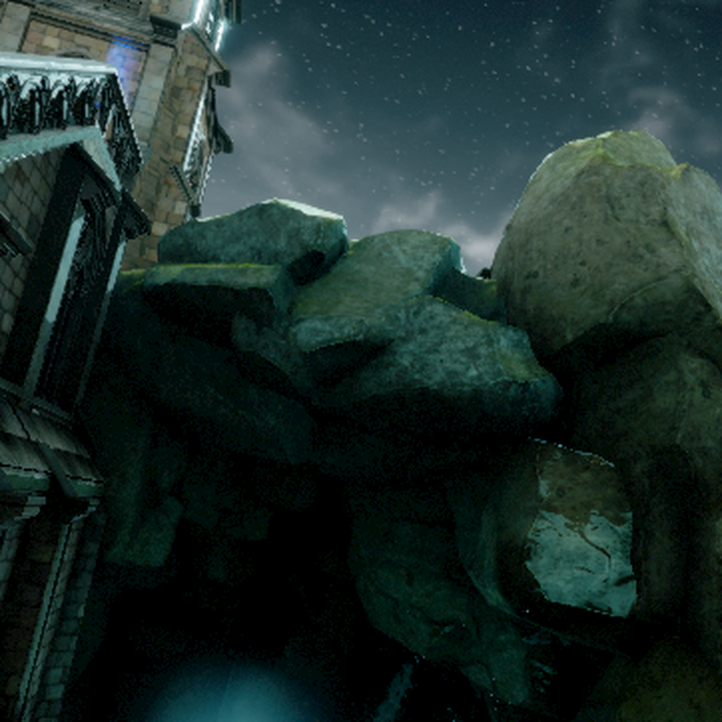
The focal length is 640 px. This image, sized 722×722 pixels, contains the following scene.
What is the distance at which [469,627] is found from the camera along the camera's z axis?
14206mm

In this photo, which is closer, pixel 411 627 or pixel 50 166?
pixel 50 166

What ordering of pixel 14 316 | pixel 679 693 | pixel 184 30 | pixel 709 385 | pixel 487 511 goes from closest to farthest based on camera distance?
pixel 679 693 < pixel 709 385 < pixel 14 316 < pixel 487 511 < pixel 184 30

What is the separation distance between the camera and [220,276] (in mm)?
12984

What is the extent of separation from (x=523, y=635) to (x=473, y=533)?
7.35ft

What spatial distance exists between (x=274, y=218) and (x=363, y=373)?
12.0 ft

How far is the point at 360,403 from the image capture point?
41.5 ft

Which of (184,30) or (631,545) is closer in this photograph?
(631,545)

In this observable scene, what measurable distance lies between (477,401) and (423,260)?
3.31 m

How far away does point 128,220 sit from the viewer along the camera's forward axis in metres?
14.9

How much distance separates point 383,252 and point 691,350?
6.12 m

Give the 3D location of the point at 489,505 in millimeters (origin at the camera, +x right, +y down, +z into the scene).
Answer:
(2645, 2974, 12788)

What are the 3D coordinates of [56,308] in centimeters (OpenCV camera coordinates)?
(-537, -90, 1156)

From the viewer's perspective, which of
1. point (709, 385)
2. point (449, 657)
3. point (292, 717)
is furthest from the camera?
point (292, 717)

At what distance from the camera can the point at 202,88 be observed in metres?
21.0

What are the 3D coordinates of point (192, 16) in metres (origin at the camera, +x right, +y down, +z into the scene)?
(-5.43, -11.13, 21.61)

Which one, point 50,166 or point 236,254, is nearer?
point 50,166

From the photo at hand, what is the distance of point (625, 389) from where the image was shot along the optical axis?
10.8 meters

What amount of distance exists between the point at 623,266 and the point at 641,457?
3.20 metres

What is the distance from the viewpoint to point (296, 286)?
1295 cm

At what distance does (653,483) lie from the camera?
10.3 m

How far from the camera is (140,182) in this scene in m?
19.4

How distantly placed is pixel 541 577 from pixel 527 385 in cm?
330
